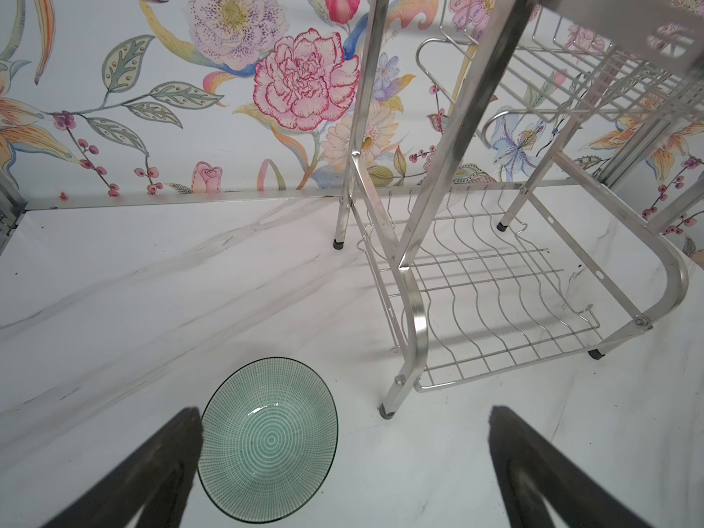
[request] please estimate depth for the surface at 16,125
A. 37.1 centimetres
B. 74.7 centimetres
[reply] A.
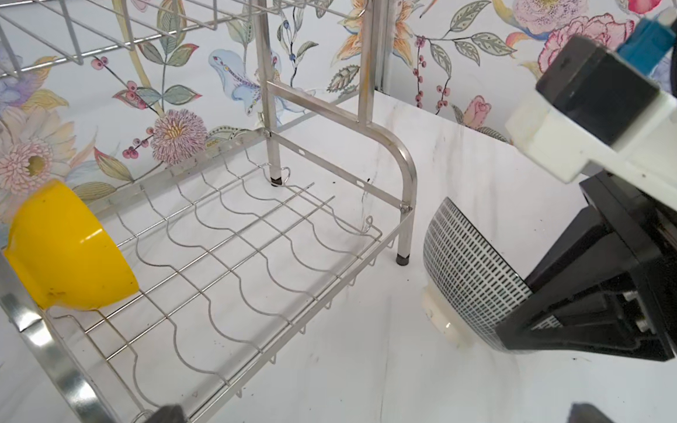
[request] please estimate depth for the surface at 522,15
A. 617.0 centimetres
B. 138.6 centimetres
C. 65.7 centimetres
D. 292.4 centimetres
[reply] C.
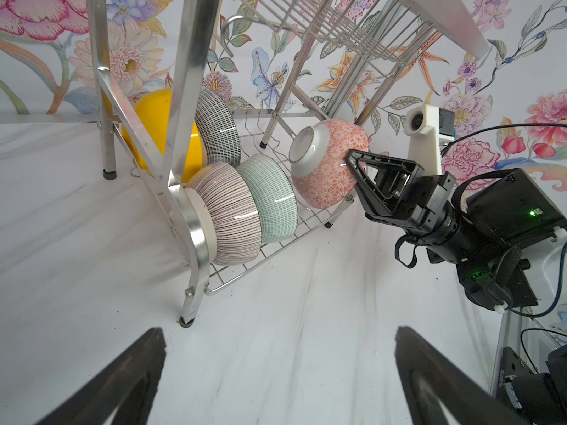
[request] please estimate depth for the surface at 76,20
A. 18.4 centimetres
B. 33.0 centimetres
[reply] B.
